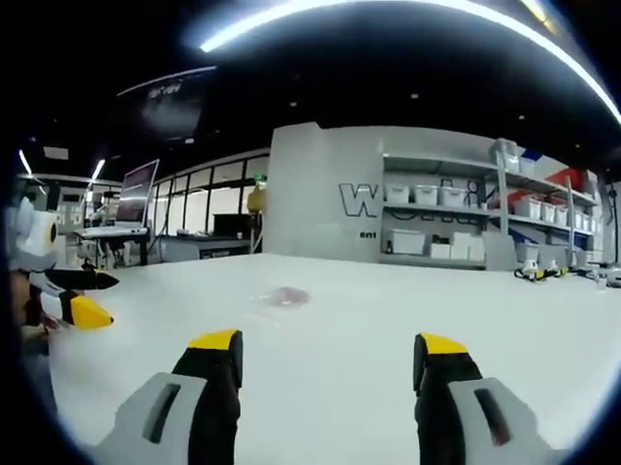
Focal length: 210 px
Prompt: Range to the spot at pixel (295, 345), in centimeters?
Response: ~24.2 cm

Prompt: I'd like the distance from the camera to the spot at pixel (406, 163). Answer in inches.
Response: ~88.3 in

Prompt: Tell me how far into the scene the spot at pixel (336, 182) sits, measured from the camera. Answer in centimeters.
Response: ~287.6 cm

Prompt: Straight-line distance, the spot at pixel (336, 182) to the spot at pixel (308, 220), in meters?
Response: ~0.684 m

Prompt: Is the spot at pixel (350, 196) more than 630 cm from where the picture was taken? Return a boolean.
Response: False

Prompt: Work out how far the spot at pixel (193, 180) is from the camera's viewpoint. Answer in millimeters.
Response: ~4284 mm

